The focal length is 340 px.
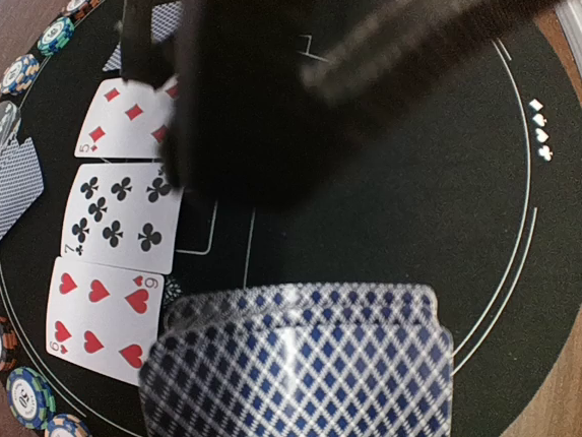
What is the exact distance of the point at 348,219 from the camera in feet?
0.530

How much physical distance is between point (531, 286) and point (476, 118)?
9.5 centimetres

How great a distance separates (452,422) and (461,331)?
45 millimetres

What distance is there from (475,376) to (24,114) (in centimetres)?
36.6

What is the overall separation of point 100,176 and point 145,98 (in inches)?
2.27

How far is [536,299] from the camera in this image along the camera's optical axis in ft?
0.449

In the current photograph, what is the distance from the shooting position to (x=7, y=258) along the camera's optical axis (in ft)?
0.622

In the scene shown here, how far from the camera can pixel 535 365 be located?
0.421ft

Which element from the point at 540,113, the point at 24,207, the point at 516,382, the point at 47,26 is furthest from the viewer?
the point at 47,26

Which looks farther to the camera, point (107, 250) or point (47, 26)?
point (47, 26)

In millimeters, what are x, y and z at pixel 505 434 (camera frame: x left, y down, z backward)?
(-106, 108, -124)

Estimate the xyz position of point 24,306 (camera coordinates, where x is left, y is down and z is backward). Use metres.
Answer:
(0.180, 0.058, -0.178)

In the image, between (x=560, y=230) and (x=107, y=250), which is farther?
(x=107, y=250)

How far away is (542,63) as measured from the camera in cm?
16.8

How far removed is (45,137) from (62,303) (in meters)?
0.128

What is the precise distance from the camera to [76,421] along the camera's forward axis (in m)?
0.151

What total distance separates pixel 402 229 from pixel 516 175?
72 millimetres

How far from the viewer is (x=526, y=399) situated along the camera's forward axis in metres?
0.125

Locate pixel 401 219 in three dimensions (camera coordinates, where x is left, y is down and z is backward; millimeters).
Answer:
(-53, 0, -158)

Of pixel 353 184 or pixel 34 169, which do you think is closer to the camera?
pixel 353 184

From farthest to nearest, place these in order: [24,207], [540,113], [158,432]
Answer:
[24,207] → [540,113] → [158,432]

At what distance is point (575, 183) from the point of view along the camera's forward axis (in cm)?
14.7

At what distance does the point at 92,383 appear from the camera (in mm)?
159
